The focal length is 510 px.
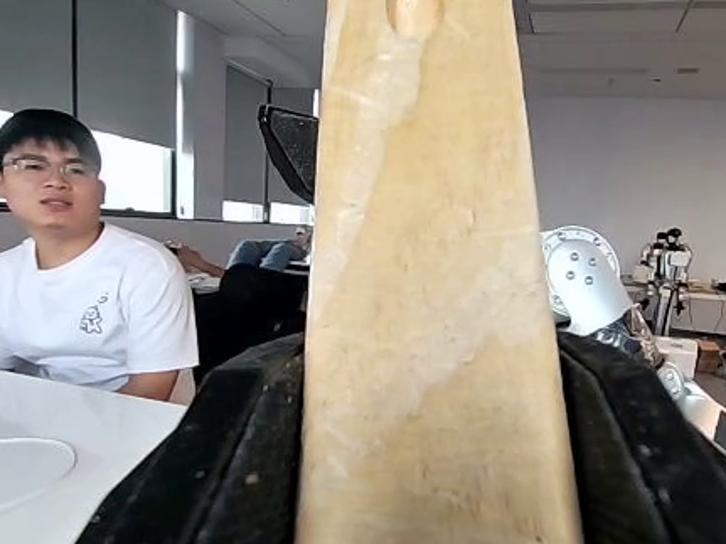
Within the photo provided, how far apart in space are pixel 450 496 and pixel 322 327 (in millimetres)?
28

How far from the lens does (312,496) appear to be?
0.210 feet

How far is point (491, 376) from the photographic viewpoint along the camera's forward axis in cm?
6.6

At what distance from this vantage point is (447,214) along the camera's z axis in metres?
0.075

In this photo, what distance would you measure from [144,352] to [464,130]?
121.9 cm

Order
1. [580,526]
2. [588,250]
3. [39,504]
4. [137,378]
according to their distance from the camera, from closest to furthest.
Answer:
[580,526] < [588,250] < [39,504] < [137,378]

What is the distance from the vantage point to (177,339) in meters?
1.208

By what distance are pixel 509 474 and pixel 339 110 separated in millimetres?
60

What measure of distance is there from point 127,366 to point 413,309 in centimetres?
124.1

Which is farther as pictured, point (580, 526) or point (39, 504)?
point (39, 504)

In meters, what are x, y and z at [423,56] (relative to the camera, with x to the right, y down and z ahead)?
(0.010, -0.035, 0.085)

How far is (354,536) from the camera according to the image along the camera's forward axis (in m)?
0.061

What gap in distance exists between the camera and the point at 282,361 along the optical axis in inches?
2.87

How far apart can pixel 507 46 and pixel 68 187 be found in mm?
1215

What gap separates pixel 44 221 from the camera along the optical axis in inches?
44.47

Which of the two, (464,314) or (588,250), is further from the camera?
(588,250)

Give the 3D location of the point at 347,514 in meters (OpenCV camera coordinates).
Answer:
(-0.002, 0.030, 0.062)

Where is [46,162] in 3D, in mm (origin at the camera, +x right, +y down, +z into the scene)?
(-614, -210, 1105)

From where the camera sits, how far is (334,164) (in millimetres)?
81

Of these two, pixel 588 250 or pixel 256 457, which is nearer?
pixel 256 457

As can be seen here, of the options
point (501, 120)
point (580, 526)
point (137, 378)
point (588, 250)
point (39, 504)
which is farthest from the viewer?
point (137, 378)

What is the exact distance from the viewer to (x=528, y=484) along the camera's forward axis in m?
0.060

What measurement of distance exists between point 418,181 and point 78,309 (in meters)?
1.248
